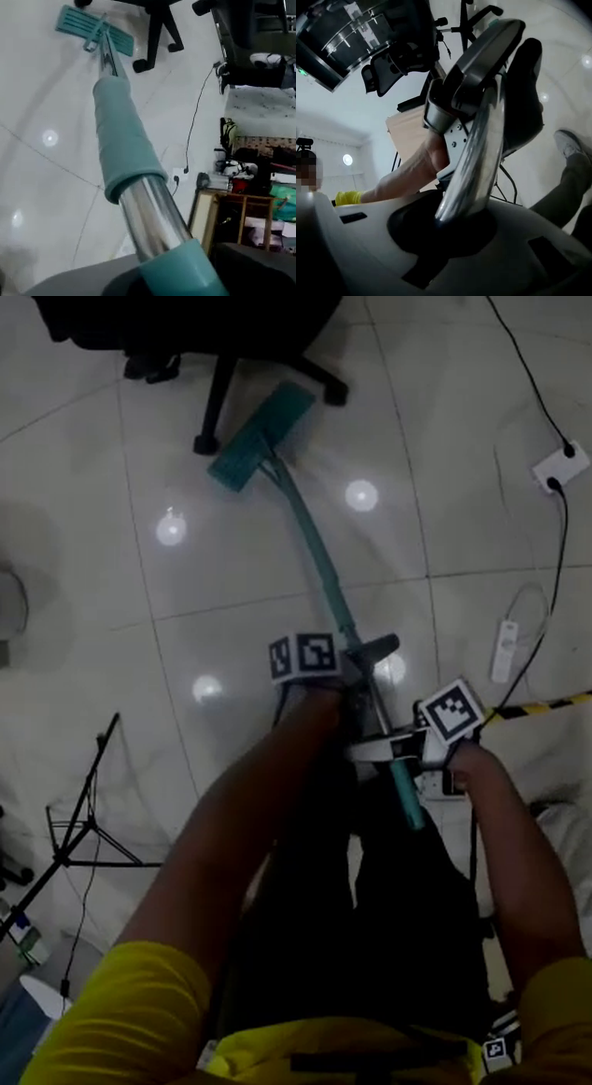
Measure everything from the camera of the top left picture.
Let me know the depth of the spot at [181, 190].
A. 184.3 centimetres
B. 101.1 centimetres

B. 101.1 centimetres

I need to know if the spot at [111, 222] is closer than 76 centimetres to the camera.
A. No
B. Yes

B. Yes

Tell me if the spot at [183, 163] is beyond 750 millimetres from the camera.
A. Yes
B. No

A. Yes

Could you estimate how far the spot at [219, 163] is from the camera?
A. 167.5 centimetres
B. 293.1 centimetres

A. 167.5 centimetres

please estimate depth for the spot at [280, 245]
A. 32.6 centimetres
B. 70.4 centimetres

B. 70.4 centimetres

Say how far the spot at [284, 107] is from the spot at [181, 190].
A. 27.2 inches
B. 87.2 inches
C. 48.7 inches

B. 87.2 inches

